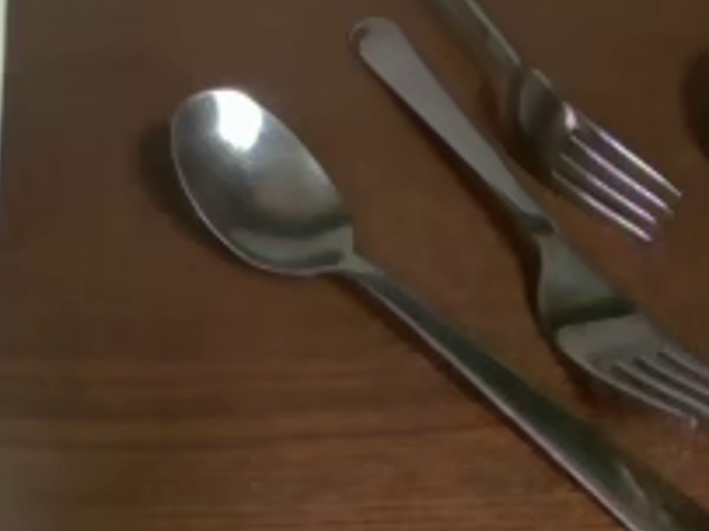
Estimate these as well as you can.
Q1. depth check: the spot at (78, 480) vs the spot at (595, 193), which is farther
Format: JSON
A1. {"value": "spot at (595, 193)"}

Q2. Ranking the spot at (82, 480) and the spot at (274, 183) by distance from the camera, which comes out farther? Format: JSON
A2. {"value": "spot at (274, 183)"}

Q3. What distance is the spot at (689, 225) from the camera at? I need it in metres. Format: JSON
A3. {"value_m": 0.345}

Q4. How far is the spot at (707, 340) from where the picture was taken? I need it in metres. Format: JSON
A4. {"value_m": 0.314}

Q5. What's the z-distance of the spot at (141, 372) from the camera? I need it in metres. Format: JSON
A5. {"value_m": 0.291}

